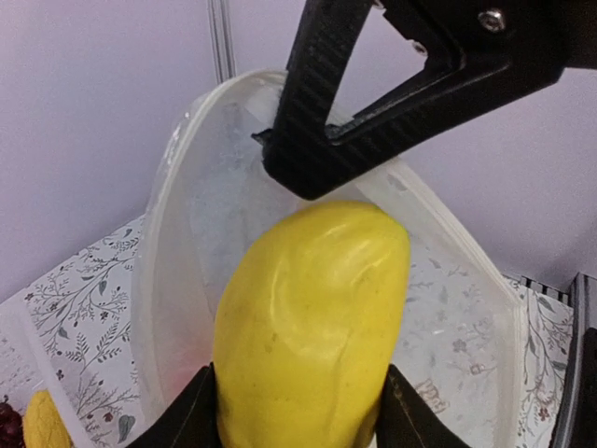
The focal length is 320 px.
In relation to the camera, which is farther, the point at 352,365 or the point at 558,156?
the point at 558,156

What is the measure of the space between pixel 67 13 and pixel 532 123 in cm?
70.5

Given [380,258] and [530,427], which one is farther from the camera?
[530,427]

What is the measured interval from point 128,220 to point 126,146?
0.482 feet

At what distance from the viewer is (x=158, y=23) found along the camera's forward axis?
472 millimetres

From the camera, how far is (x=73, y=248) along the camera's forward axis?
0.486m

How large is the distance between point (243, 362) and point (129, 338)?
345 mm

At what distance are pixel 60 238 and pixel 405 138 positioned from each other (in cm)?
59.4

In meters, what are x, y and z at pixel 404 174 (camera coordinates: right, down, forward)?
(0.028, -0.012, 0.080)

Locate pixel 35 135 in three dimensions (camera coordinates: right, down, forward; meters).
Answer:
(-0.413, -0.134, 0.377)

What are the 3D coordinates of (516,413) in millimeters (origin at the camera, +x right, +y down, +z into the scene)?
(218, 191, 221)

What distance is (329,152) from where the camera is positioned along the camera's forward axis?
0.227 ft

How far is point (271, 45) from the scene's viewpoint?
1.738 feet

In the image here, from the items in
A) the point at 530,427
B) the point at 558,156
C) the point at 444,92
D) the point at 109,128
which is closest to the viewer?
the point at 444,92

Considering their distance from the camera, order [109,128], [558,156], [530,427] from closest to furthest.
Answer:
[530,427] < [558,156] < [109,128]

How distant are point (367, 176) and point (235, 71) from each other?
63.4cm

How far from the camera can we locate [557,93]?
0.288 meters

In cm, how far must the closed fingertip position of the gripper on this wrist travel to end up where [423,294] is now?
32.5

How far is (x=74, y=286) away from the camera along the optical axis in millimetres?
410

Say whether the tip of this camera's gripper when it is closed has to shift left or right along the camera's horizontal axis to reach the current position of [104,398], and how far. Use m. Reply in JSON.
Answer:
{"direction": "left", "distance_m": 0.210}

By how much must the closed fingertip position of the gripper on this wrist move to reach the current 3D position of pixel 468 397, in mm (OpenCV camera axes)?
(174, 126, 160)

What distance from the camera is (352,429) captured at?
7.3 centimetres

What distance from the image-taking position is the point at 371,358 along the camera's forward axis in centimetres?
7.6

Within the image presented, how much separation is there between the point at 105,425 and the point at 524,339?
0.479 metres

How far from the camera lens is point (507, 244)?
428 mm

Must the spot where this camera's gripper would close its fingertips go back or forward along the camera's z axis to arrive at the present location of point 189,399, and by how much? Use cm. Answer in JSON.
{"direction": "back", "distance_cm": 2.2}

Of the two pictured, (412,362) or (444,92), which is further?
(412,362)
